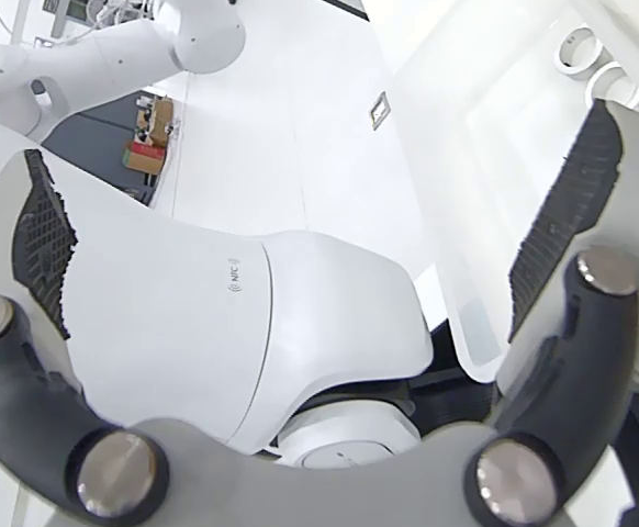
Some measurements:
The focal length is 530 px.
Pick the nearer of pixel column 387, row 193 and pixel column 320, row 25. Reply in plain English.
Of pixel column 320, row 25 and pixel column 387, row 193, the one nearer the lens is pixel column 387, row 193.

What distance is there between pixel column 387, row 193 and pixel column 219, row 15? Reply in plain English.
The real-world distance between pixel column 387, row 193 and pixel column 219, row 15 is approximately 58.2 inches.

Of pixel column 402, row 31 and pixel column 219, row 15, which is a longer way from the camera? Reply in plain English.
Seen from the camera, of pixel column 402, row 31 and pixel column 219, row 15 the further one is pixel column 402, row 31.

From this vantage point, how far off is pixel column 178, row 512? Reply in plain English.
The distance between the camera and pixel column 178, row 512 comes out to 2.5 inches.

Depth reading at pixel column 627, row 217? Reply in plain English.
From where the picture was taken, pixel column 627, row 217 is about 3.1 inches away.

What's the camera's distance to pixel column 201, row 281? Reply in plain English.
From the viewpoint of this photo, pixel column 201, row 281 is 20.5 inches away.

